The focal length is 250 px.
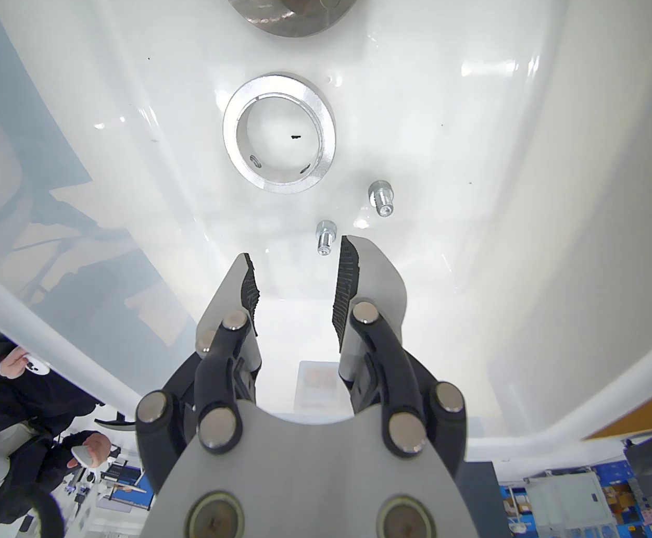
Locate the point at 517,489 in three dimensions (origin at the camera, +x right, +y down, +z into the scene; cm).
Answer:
(353.6, 407.2, 441.3)

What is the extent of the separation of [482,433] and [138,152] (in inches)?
9.02

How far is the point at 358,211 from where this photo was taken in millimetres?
140

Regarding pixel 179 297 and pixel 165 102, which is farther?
pixel 179 297

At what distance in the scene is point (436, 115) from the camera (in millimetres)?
105

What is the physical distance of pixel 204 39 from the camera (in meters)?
0.089

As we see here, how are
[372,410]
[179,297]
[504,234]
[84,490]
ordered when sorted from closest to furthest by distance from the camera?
[372,410], [504,234], [179,297], [84,490]

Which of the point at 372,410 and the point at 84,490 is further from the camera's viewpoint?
the point at 84,490

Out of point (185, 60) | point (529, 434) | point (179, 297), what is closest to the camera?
point (185, 60)

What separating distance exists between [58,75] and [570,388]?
10.54 inches

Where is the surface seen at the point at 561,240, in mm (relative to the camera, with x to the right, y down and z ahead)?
(141, -17, 146)

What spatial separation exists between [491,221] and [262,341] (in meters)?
0.215

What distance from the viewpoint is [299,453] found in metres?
0.055

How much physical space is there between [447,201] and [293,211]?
0.085 m

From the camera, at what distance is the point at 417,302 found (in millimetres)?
192

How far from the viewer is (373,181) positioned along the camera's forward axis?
12.7cm

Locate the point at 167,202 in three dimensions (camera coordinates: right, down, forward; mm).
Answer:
(-97, -40, 143)

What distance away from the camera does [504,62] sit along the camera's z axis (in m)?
0.090

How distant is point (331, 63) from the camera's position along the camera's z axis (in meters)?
0.093

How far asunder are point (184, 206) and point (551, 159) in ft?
0.648

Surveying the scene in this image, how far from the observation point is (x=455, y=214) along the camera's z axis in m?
0.138

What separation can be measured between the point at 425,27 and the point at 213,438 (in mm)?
143

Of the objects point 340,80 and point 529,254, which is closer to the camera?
point 340,80
